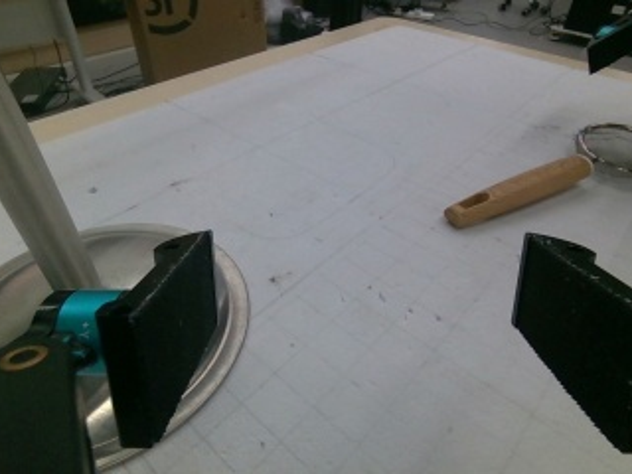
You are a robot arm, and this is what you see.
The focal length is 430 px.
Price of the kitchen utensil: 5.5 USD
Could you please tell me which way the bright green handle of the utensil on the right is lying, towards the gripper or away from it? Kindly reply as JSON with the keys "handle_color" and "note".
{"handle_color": "light brown", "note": "The handle is not bright green; it looks like light brown wood, and its free end points towards the gripper's side of the table."}

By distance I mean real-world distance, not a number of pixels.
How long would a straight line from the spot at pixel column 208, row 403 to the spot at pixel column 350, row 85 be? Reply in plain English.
About 36.5 centimetres.

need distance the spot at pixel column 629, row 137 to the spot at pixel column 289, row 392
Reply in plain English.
Approximately 38.7 centimetres.

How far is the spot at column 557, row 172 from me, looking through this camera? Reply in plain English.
Around 29.2 centimetres.

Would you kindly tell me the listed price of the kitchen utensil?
The listed price of the kitchen utensil is 5.5 USD.

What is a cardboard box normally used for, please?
Packing, storing or shipping items

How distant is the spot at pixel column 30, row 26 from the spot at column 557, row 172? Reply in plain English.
They're about 220.6 centimetres apart.

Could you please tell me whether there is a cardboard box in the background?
Yes, there is a cardboard box in the background.

